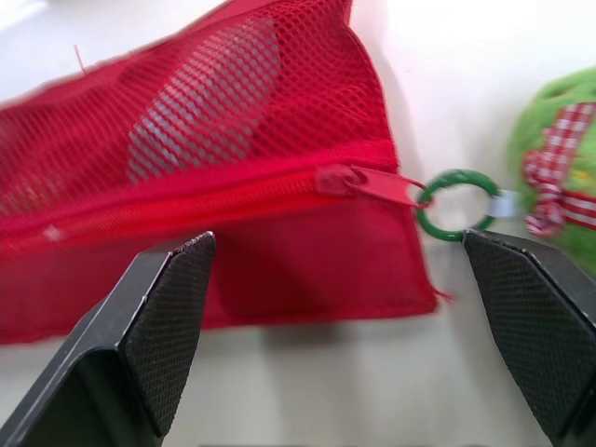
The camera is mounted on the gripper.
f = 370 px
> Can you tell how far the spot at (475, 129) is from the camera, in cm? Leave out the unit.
11
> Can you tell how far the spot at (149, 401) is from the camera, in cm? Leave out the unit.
6
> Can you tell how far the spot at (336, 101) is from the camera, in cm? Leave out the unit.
12
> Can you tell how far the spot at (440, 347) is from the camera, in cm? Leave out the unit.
9
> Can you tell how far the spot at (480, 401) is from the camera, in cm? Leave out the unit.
8
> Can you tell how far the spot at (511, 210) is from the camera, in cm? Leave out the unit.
10
